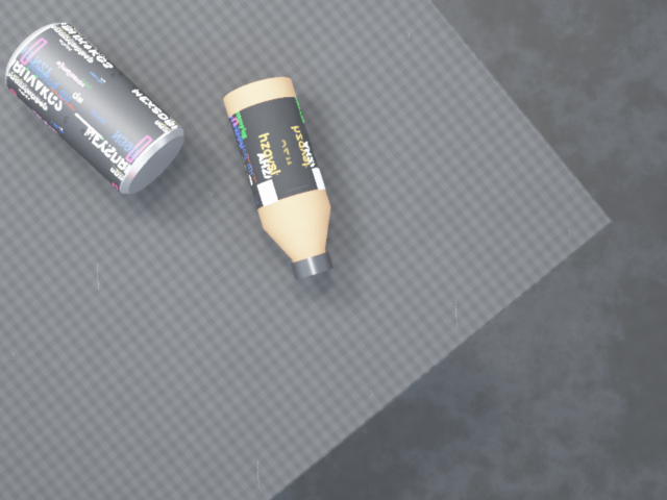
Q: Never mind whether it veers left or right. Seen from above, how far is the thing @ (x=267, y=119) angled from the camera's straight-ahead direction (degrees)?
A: About 22 degrees
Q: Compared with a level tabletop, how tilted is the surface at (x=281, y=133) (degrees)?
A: About 18 degrees
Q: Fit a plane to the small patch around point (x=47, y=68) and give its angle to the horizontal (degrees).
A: About 0 degrees
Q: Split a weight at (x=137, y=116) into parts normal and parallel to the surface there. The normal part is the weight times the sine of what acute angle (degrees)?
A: About 57 degrees
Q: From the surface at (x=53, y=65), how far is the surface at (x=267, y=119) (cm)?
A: About 15 cm
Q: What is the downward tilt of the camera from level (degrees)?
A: About 90 degrees
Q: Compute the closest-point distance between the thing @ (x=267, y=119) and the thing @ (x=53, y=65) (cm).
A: About 3 cm
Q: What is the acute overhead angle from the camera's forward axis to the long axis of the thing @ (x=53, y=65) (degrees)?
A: About 52 degrees
